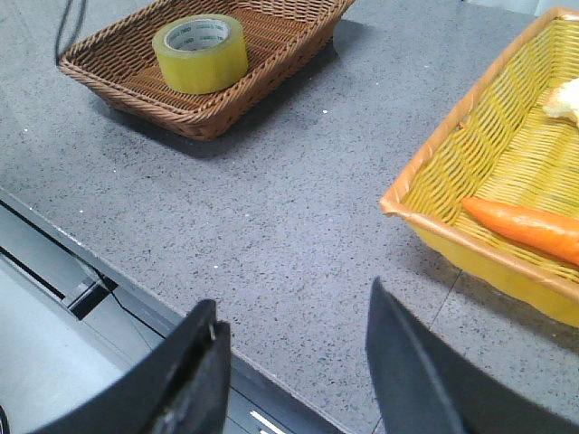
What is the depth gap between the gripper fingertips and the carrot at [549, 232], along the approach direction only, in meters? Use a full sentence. The forward offset of the carrot at [549, 232] from the gripper's fingertips along the tool axis is 0.209 meters.
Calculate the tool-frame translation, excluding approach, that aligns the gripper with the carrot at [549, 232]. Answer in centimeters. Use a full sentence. The in-plane displacement from the gripper axis to the carrot at [549, 232] amounts to 19.1 centimeters to the right and 6.5 centimeters down.
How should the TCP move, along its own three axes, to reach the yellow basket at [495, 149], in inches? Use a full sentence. Using the gripper's own axes, the move from the fingertips to the yellow basket at [495, 149] is 7.7 inches to the right, 1.2 inches down and 13.0 inches forward.
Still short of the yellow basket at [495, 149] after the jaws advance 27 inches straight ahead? No
